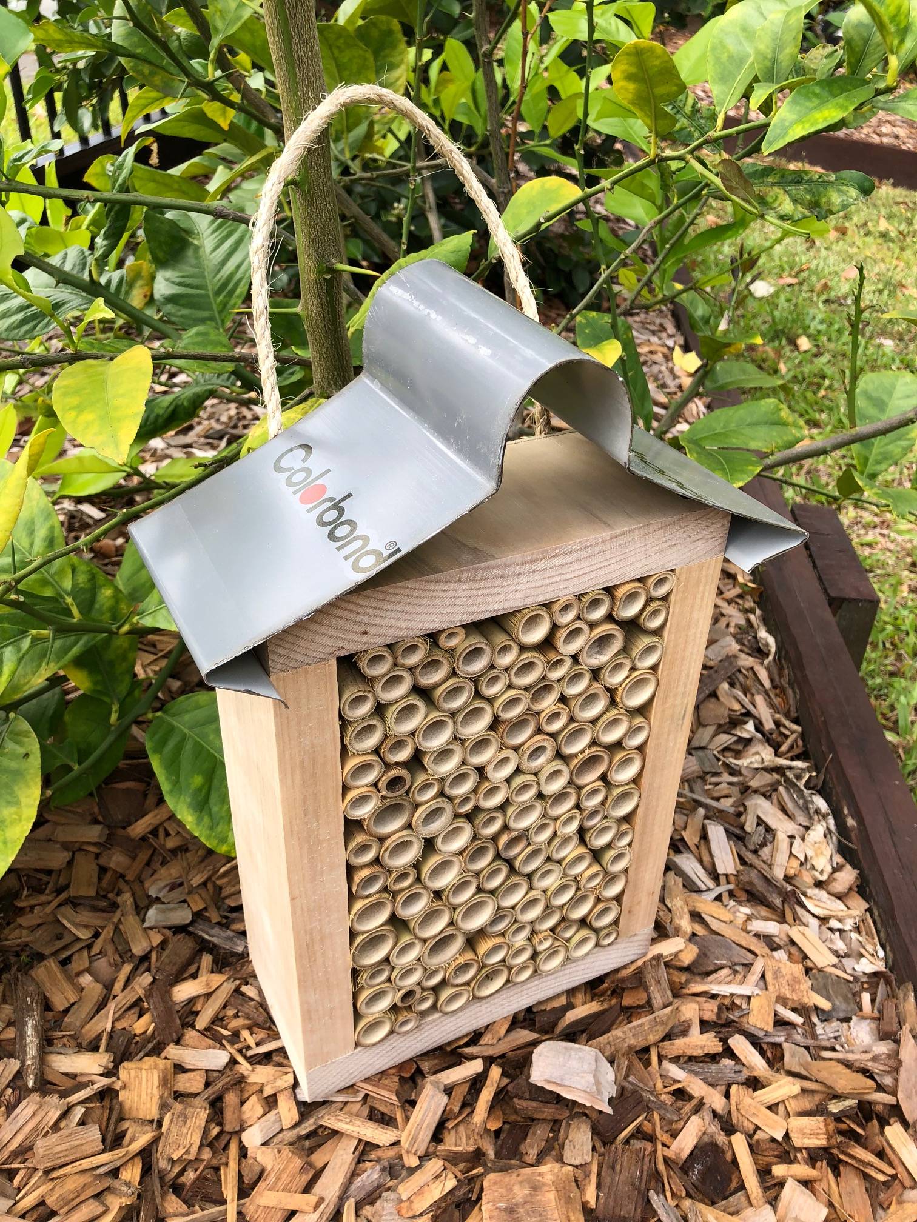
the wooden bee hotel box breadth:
21.5 cm
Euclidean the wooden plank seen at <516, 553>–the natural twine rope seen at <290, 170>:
17.7 cm
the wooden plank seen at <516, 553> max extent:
19.6 cm
